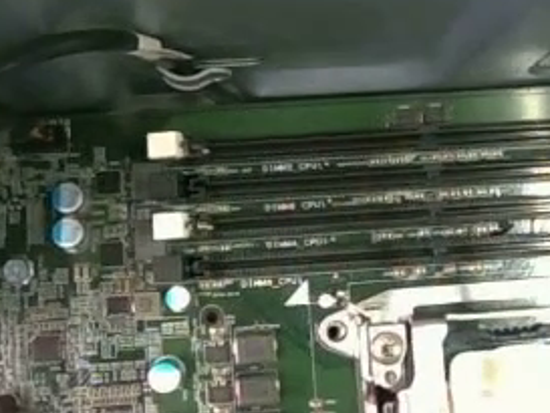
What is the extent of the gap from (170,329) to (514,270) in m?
0.093

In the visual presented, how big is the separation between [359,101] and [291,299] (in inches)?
2.22

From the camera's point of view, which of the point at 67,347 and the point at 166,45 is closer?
the point at 166,45

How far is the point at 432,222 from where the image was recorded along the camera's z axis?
215 mm

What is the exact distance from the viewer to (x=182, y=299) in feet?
0.669

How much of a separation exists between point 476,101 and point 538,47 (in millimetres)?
31

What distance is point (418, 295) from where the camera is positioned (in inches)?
8.38

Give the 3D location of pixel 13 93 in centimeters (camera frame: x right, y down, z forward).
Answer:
(-6.1, -2.6, 18.7)

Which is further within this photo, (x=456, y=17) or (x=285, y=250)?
(x=285, y=250)

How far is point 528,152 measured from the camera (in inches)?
8.55

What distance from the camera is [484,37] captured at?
0.182 m

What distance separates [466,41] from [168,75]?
0.071 metres

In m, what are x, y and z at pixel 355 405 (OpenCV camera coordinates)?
(0.021, 0.052, 0.210)

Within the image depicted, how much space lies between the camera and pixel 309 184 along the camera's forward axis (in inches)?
8.42

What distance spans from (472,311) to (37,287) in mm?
114

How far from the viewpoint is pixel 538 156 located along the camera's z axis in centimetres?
21.7

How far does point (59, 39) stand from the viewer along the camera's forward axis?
15.6 centimetres

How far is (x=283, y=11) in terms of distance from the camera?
0.532 feet

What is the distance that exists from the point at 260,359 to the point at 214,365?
14 mm

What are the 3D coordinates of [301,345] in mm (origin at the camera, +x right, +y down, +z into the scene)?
(7, 36, 212)

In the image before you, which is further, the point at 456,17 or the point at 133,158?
the point at 133,158
